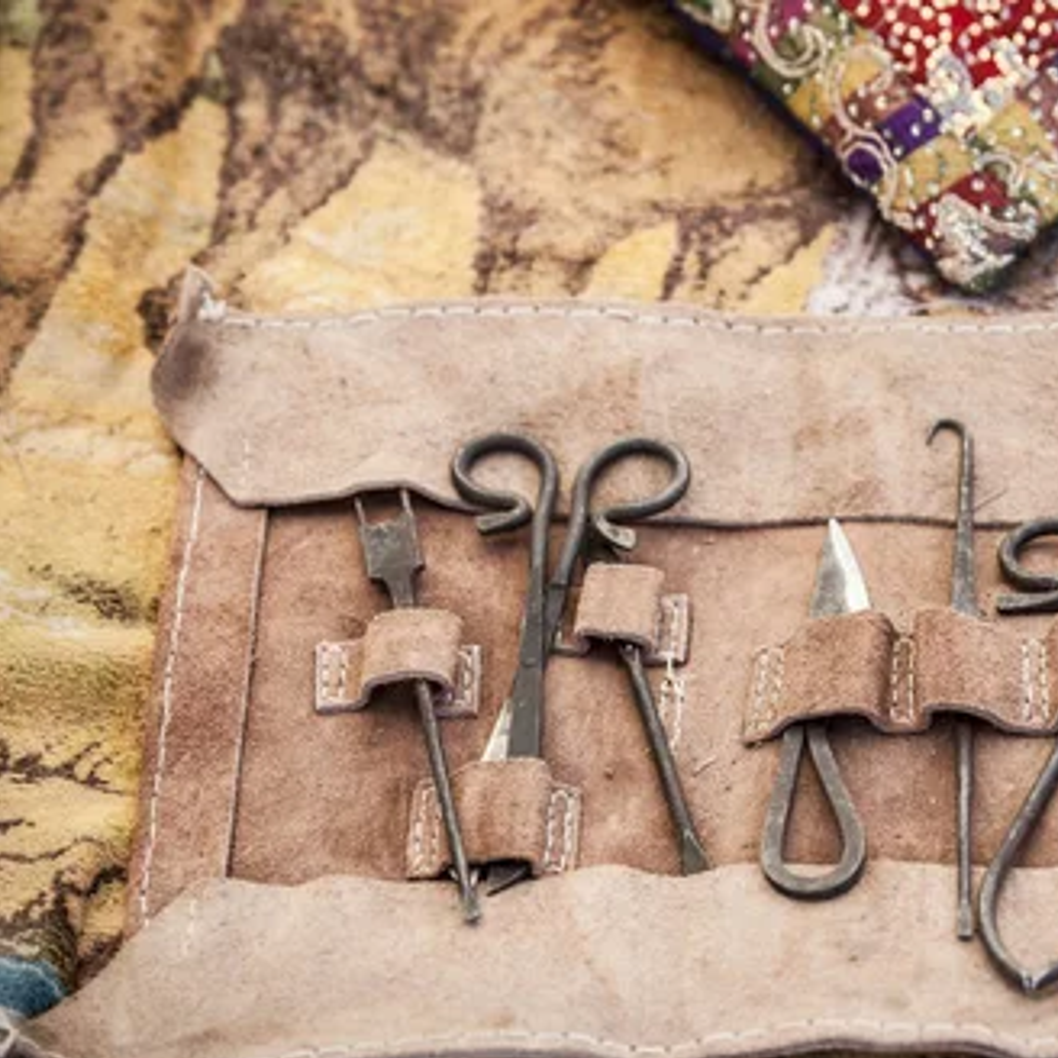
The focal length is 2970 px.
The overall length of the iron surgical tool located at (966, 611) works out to 15cm.
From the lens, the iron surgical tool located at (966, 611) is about 87cm away.
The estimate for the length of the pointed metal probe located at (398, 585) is 13cm.
